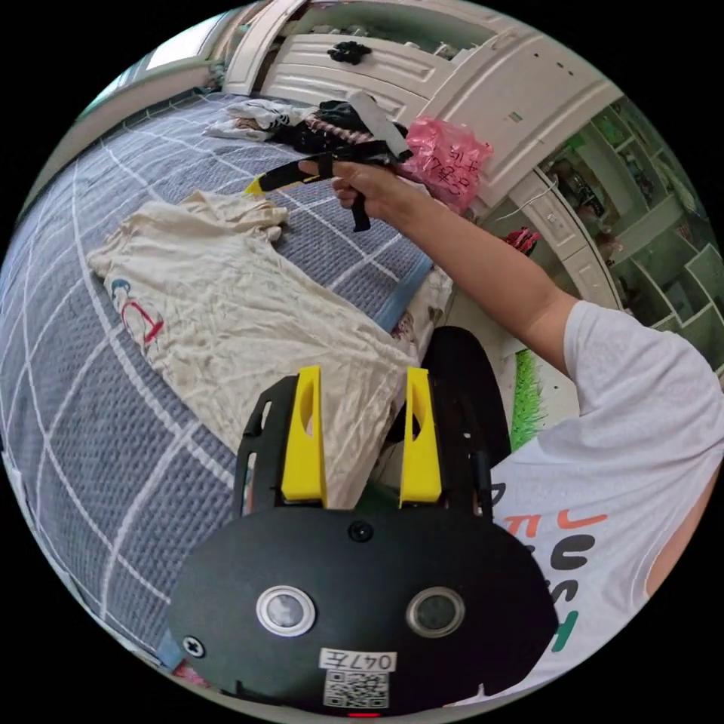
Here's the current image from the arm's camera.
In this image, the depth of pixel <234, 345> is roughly 8 in.
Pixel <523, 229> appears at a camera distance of 27 in.
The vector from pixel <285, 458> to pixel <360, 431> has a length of 7 in.
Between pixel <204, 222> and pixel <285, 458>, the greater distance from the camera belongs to pixel <204, 222>.
